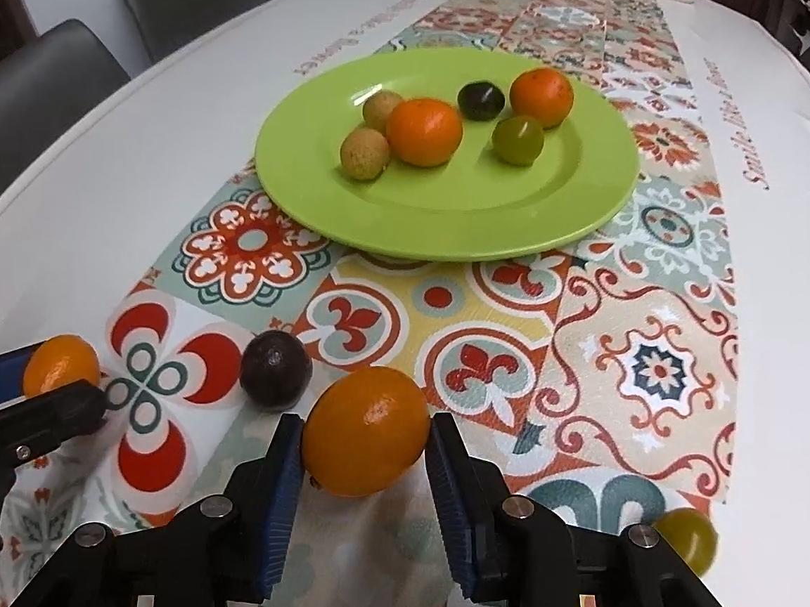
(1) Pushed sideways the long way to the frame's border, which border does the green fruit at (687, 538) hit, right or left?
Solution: left
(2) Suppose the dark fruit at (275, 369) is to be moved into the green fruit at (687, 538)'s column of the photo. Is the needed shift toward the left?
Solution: no
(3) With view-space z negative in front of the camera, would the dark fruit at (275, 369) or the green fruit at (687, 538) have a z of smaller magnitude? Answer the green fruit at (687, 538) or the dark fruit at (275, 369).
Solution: the green fruit
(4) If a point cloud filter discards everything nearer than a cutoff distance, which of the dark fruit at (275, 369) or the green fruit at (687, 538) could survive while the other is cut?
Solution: the dark fruit
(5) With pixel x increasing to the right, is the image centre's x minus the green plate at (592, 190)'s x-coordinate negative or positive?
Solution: negative
